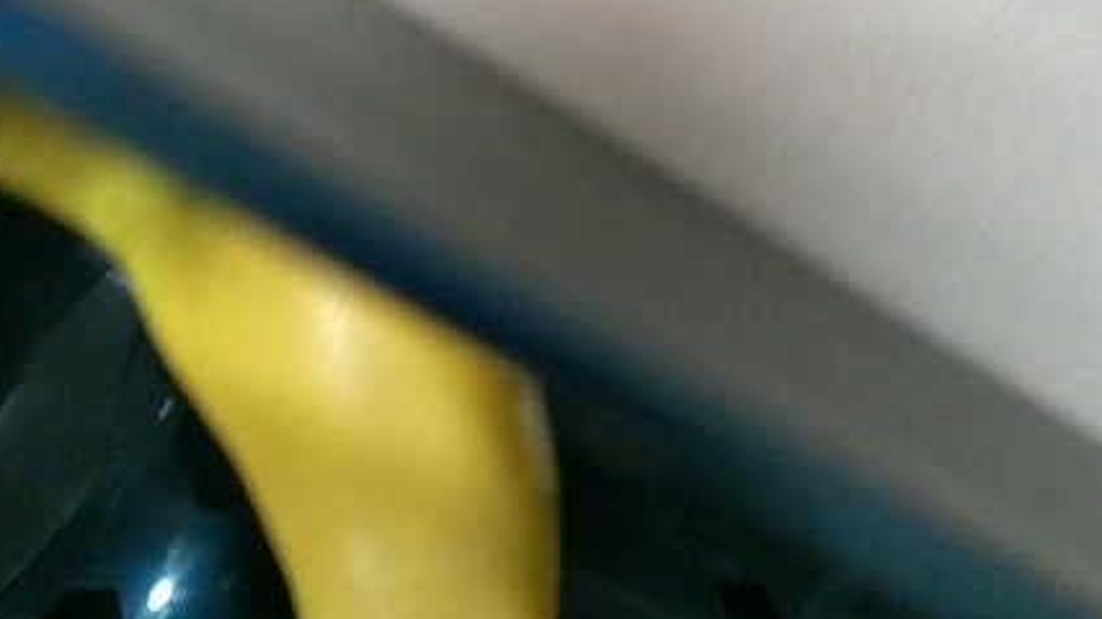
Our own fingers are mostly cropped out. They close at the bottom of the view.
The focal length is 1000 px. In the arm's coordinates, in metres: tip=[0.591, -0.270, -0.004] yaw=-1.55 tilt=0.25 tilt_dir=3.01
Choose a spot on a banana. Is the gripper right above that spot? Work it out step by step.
Banana: at (378, 481)
Where the gripper would land: (422, 608)
Offset right in the picture ≈ -0.001 m
Offset up in the picture ≈ 0.043 m
Picture right, in the arm's axes = (cos(yaw), sin(yaw)) = (cos(-1.55), sin(-1.55)) = (0.021, -1.000)
Picture up, in the arm's axes = (-sin(yaw), cos(yaw)) = (1.000, 0.021)
Move = offset right · picture right + offset up · picture up = -0.001 · (0.021, -1.000) + 0.043 · (1.000, 0.021) = (0.043, 0.002) m
Goal = tip + move = (0.591, -0.270) + (0.043, 0.002) = (0.634, -0.268) m
Length of the move = √(0.043² + 0.002²) = 0.043 m
Lined up (within 0.02 m)? 0.043 ≥ 0.02, so no
